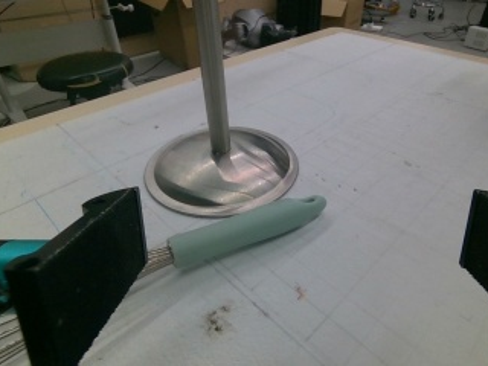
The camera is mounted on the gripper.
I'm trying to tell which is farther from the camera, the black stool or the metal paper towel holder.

The black stool

